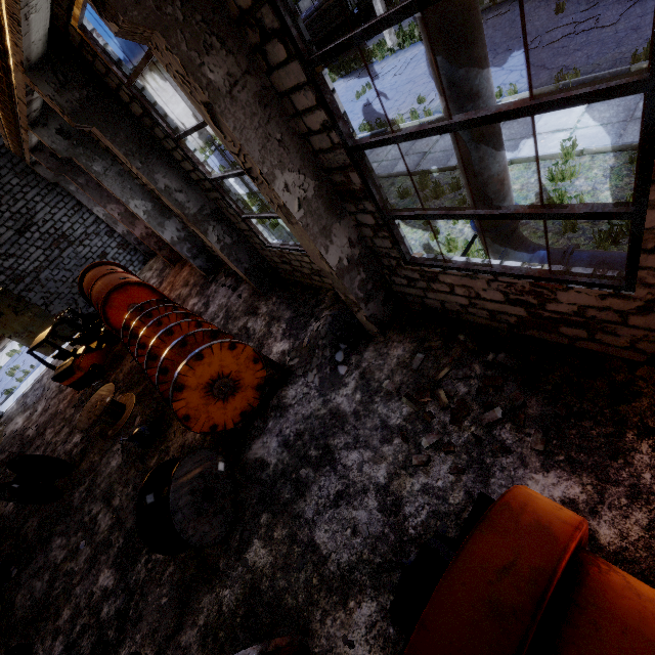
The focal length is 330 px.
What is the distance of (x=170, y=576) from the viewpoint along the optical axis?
6.03 meters

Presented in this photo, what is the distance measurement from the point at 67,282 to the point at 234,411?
54.2 ft

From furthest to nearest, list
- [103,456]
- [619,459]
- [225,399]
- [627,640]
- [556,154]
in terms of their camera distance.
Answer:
[103,456] > [556,154] > [225,399] > [619,459] > [627,640]

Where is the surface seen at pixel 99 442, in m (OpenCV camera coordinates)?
(-7.09, 3.58, 10.20)

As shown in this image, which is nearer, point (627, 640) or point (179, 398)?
point (627, 640)

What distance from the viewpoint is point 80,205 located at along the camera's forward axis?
17047 mm

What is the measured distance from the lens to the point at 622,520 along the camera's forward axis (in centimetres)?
346

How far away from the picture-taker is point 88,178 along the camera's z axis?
527 inches

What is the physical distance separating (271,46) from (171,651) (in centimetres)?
853

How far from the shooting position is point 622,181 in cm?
631

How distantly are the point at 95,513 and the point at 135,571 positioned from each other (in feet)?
8.88

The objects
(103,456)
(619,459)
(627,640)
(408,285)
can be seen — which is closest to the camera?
(627,640)

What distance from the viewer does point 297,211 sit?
4578mm

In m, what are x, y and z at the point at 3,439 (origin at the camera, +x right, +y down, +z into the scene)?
(-14.86, 5.14, 15.02)

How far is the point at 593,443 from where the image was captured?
13.0 ft

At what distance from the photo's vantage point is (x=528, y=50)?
36.7 feet

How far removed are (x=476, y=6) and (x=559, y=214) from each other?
2246 millimetres

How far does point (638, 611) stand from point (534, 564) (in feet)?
2.04

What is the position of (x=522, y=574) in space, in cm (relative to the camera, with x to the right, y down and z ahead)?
(120, 152, 202)

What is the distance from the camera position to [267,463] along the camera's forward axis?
6340 millimetres

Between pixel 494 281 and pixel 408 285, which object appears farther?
pixel 408 285

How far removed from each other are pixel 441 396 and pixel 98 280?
1422 cm

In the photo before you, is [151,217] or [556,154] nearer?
[556,154]
